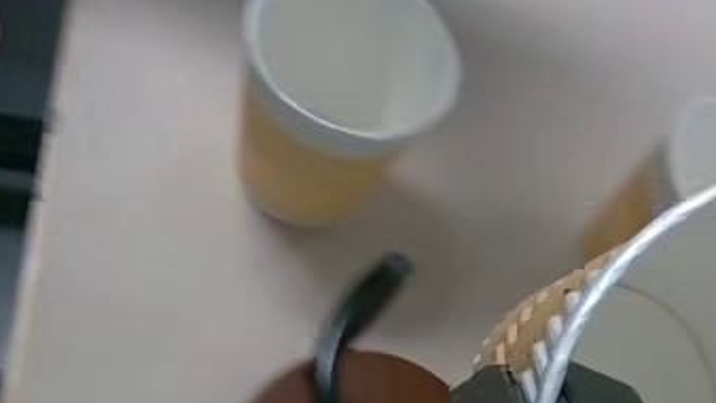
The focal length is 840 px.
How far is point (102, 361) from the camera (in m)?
0.300
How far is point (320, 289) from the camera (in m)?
0.341
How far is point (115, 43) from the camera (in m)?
0.349
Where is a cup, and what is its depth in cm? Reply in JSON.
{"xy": [352, 60], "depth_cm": 31.5}
